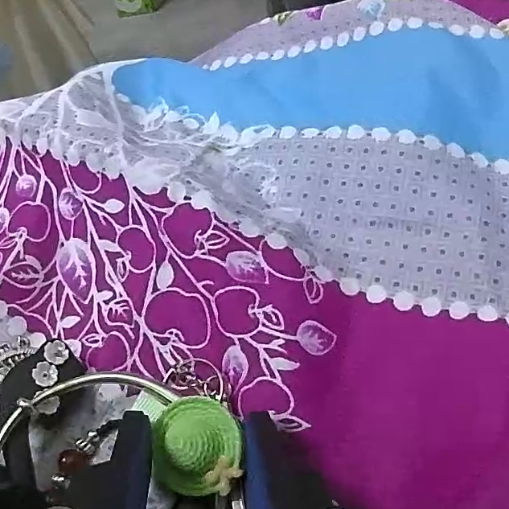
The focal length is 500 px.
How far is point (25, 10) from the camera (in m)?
0.66
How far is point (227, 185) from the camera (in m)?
0.16
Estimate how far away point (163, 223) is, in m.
0.15
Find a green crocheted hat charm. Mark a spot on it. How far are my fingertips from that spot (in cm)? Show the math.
Where the fingertips would meet: pixel (194, 434), depth ≈ 12.9 cm
Green crocheted hat charm: pixel (195, 431), depth ≈ 11.6 cm
Forward = object depth − fingertip depth = 11.6 − 12.9 = -1.3 cm
Right of the fingertips ≈ 0.0 cm
Down from the fingertips ≈ -0.4 cm
Distance = √(forward² + right² + down²) = √((-1.3)² + 0.0² + (-0.4)²) = 1.4 cm
